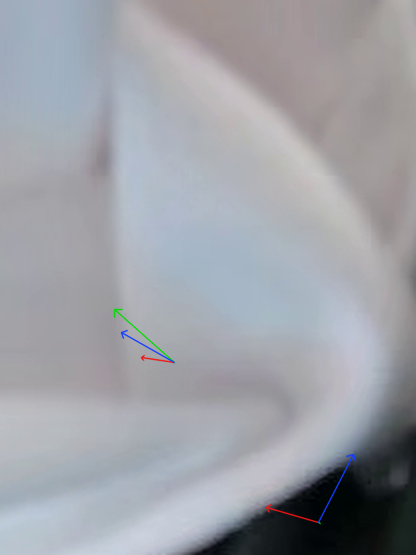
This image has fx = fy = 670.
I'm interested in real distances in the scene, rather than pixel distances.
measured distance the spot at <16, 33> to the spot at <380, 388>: 6.4 centimeters
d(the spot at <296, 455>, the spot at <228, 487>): 0.8 centimeters
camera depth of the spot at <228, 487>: 7.0 centimeters
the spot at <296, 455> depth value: 7.0 centimeters
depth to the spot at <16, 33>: 8.9 centimeters
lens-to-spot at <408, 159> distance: 8.4 centimeters
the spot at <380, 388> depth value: 7.2 centimeters
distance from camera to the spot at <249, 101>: 8.2 centimeters
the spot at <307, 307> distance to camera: 7.4 centimeters
